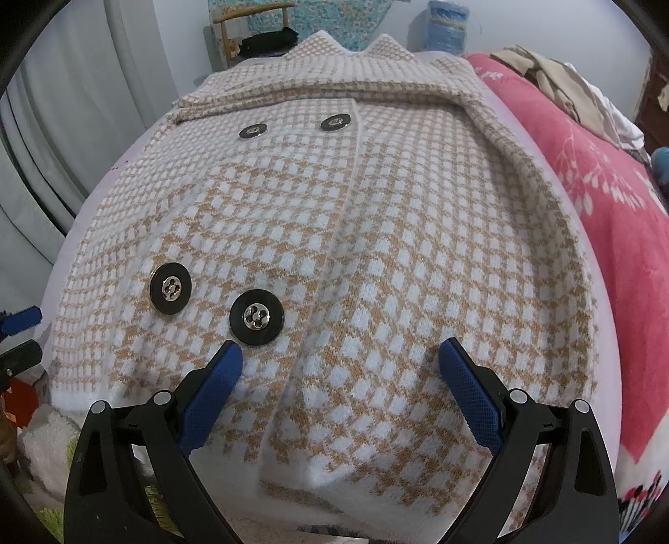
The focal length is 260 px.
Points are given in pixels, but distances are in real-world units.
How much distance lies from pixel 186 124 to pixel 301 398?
0.353 meters

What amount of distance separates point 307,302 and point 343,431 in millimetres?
59

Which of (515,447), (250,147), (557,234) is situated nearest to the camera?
(515,447)

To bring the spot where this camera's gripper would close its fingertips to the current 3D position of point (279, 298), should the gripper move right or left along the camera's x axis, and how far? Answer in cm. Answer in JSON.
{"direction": "left", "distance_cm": 3.1}

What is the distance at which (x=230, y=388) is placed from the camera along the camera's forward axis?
0.297ft

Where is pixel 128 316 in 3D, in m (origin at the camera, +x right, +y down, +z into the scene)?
(-0.106, 0.020, 0.093)

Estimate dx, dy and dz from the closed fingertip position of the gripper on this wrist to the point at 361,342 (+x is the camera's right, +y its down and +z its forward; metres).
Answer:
(0.007, -0.010, -0.030)

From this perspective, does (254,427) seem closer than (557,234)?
Yes

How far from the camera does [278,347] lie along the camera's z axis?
10.8 centimetres

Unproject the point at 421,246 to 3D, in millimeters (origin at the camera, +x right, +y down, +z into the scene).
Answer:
(41, -15, 127)

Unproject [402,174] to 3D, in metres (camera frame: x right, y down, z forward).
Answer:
(0.039, -0.065, 0.154)

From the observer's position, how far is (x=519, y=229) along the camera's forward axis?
0.137 m

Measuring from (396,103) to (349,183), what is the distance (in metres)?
0.163

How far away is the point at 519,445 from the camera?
0.044 m

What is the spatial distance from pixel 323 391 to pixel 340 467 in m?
0.036

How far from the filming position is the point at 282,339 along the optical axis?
0.110 meters

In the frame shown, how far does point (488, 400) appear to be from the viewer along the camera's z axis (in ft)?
0.217

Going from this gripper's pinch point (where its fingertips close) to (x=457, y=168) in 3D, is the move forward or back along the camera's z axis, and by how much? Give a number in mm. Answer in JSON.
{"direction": "forward", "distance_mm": 39}

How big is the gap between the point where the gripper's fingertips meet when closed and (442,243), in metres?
0.076

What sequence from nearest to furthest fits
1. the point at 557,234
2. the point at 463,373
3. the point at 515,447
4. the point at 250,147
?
the point at 515,447
the point at 463,373
the point at 557,234
the point at 250,147

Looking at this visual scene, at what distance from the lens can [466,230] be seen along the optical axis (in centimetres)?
13.9

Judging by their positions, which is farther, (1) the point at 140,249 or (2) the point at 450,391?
(1) the point at 140,249

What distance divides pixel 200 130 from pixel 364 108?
0.627ft

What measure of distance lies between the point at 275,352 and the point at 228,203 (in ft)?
0.305

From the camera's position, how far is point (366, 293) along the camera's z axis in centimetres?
10.8

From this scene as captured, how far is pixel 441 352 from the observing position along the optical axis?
103 mm

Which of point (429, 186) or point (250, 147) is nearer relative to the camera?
point (429, 186)
